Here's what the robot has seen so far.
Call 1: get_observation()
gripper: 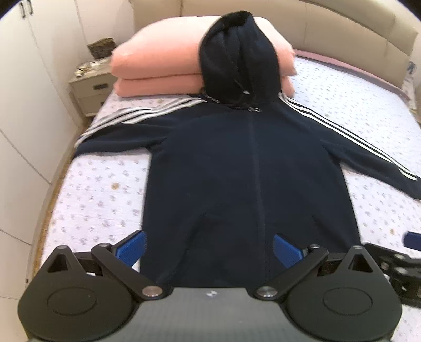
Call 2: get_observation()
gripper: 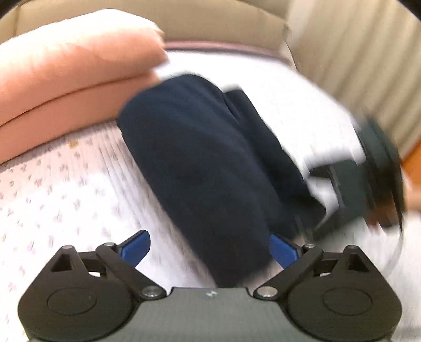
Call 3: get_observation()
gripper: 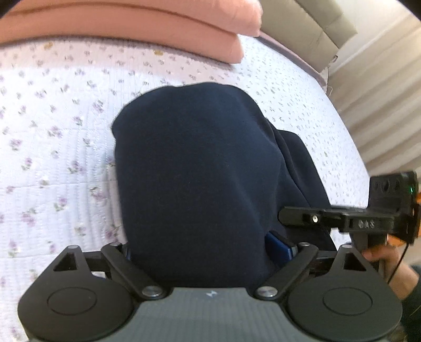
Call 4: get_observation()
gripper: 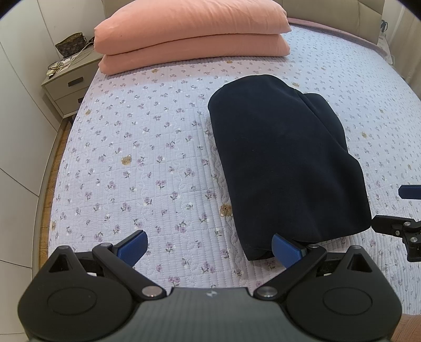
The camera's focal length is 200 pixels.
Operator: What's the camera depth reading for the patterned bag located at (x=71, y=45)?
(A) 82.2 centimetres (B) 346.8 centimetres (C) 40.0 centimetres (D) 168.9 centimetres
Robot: (A)
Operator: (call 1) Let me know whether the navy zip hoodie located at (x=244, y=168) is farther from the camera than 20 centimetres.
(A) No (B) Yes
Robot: (B)
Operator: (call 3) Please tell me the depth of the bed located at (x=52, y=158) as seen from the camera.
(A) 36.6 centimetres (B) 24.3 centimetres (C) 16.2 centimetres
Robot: (C)
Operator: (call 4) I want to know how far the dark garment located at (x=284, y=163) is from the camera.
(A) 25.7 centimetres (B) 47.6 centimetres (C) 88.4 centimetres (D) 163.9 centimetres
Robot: (A)
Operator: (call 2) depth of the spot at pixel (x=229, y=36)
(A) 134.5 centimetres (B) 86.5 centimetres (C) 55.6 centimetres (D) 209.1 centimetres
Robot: (B)
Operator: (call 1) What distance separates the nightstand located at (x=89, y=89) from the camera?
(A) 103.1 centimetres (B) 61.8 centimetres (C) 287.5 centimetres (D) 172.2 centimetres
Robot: (A)
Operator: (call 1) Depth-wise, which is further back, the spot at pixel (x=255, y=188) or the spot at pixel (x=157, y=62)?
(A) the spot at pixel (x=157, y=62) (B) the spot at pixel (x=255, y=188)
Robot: (A)
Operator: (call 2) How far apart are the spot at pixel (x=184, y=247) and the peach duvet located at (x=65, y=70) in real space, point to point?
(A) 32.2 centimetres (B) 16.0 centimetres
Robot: (A)
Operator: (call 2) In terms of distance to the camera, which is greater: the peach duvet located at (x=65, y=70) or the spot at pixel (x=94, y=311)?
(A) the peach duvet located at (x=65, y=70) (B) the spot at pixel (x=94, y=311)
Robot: (A)
